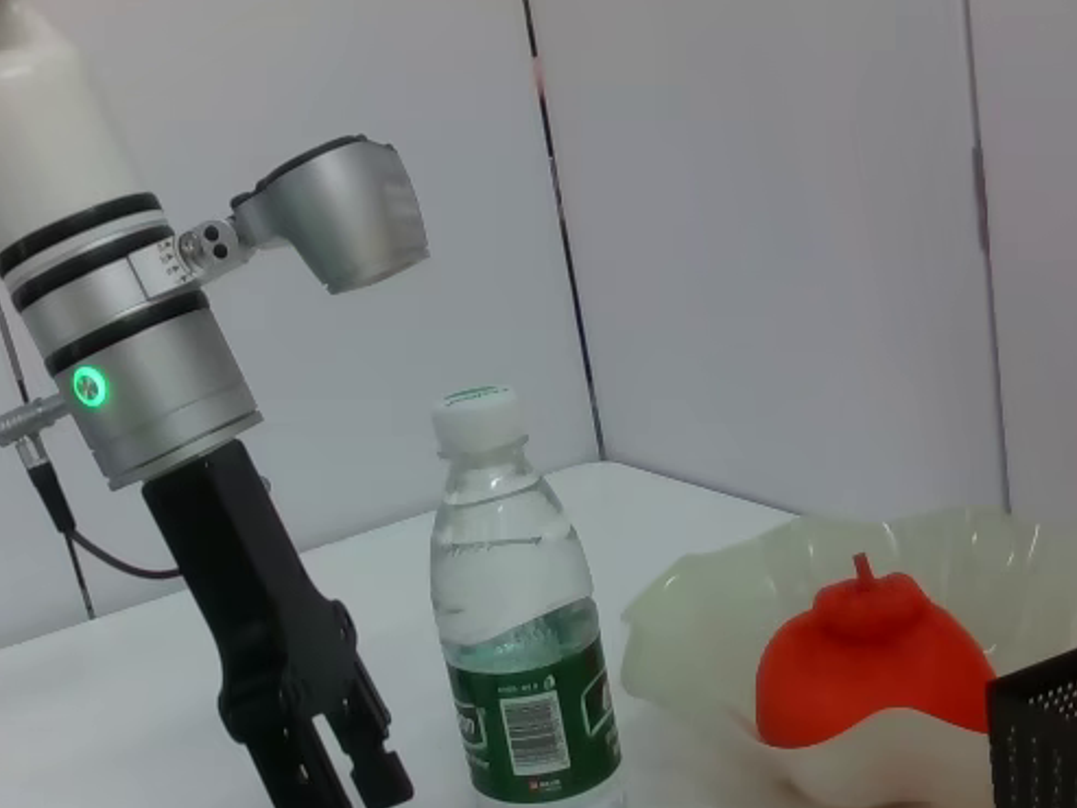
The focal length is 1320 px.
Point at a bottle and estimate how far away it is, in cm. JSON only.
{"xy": [510, 575], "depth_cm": 47.3}
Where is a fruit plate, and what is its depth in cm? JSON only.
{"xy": [1021, 581], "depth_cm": 58.2}
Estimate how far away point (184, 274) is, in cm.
42.4
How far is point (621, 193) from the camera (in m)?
0.890
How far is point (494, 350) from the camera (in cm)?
97.8
